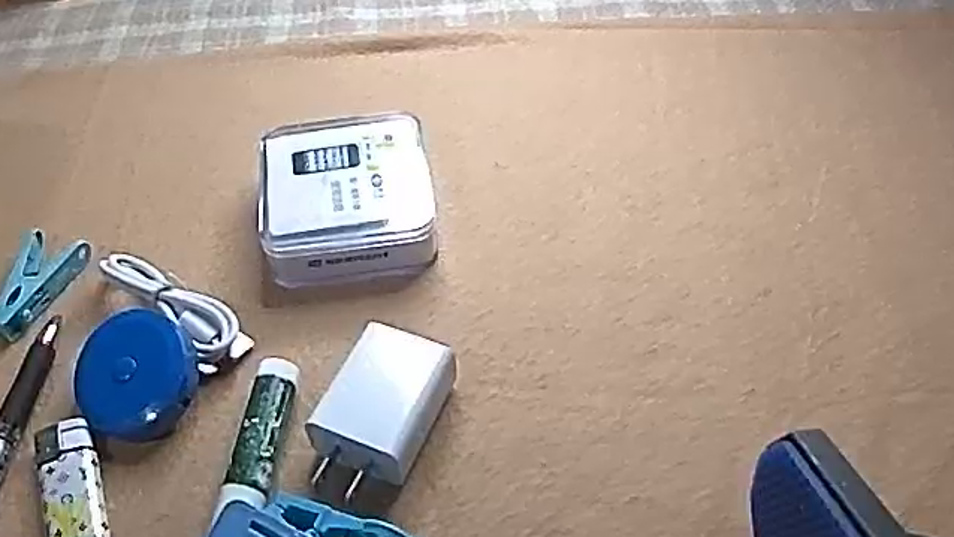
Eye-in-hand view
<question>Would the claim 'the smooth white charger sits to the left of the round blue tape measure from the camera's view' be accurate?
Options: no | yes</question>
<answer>no</answer>
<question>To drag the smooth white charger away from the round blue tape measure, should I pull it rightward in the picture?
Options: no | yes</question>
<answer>yes</answer>
